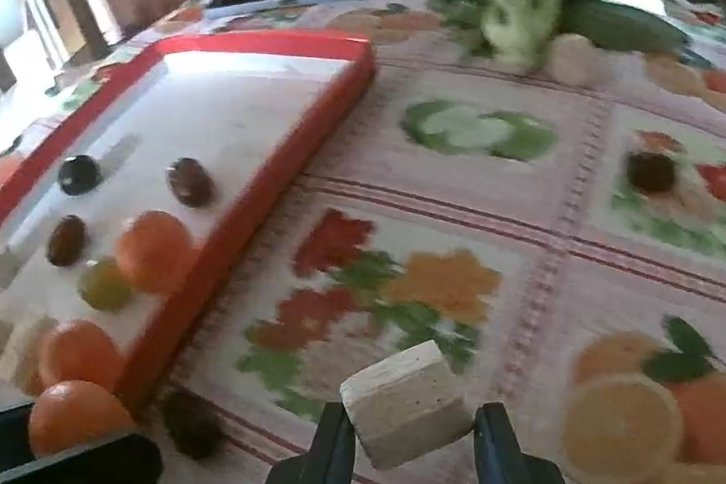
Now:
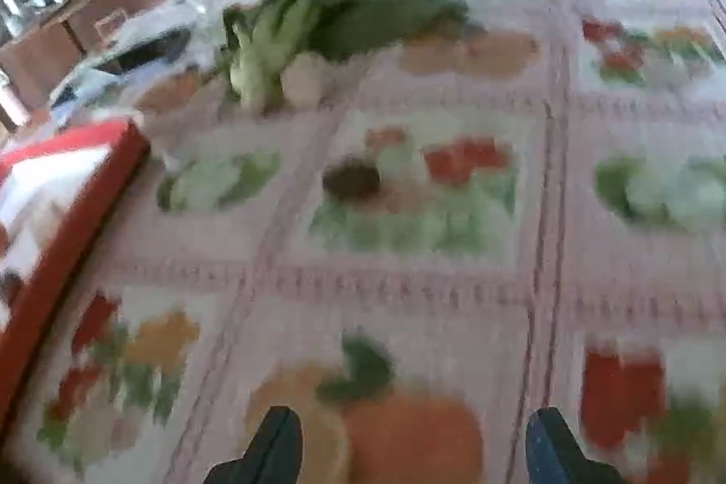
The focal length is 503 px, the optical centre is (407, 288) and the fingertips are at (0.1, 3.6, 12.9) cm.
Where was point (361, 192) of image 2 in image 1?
[653, 186]
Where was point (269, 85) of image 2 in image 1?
[534, 52]
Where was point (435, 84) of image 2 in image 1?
[685, 104]
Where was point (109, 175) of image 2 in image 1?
[344, 91]
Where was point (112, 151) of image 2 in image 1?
[349, 66]
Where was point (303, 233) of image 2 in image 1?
[603, 209]
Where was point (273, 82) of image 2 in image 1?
[537, 51]
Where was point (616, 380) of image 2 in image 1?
out of view
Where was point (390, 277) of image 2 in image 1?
[694, 271]
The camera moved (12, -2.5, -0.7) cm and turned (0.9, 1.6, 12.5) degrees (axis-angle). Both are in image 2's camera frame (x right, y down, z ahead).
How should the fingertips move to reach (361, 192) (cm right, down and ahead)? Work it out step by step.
Same point in image 1: (653, 186)
Lens distortion: too large to triangulate
Depth ≈ 23.0 cm
Right of the camera = (x - centre x) × depth / focal length = (361 - 407) × 23.0 / 503 = -2.1 cm
Down from the camera = (y - centre y) × depth / focal length = (192 - 288) × 23.0 / 503 = -4.4 cm
Offset = (right, down, depth) - fingertips = (-2.1, -4.4, 23.0) - (0.1, 3.6, 12.9) = (-2.2, -8.0, 10.1) cm
Between the fingers? no
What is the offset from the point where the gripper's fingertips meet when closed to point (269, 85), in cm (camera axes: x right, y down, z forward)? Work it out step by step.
Same point in image 1: (534, 52)
Lens distortion: too large to triangulate
Depth ≈ 27.7 cm
Right of the camera ≈ -8.3 cm
Down from the camera ≈ -12.2 cm
Offset = (right, down, depth) - fingertips = (-8.3, -12.2, 27.7) - (0.1, 3.6, 12.9) = (-8.4, -15.8, 14.8) cm
Between the fingers? no
